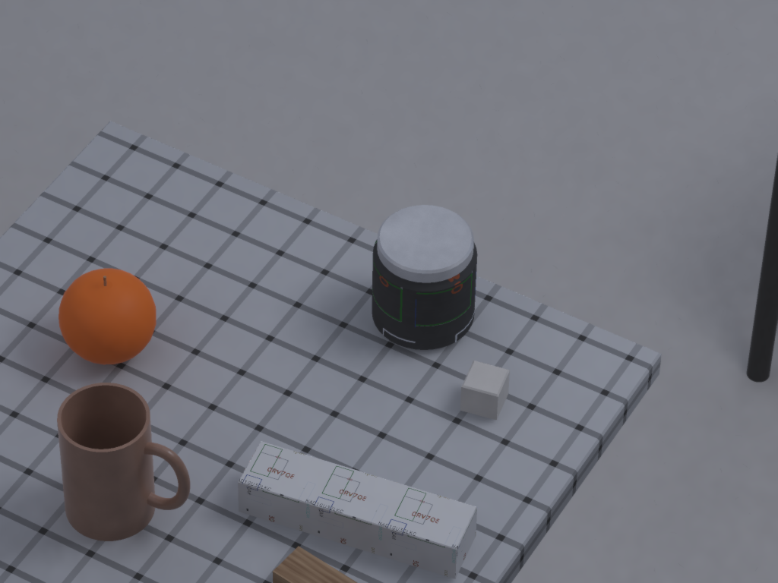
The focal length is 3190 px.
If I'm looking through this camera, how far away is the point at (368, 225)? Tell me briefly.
The point at (368, 225) appears at a camera distance of 4.03 m.
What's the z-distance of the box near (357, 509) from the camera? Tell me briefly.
The camera sees the box near (357, 509) at a depth of 2.58 m.
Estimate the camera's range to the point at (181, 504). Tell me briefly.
The point at (181, 504) sits 2.58 m from the camera.
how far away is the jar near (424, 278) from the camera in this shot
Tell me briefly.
Along the camera's viewing axis, the jar near (424, 278) is 2.69 m out.
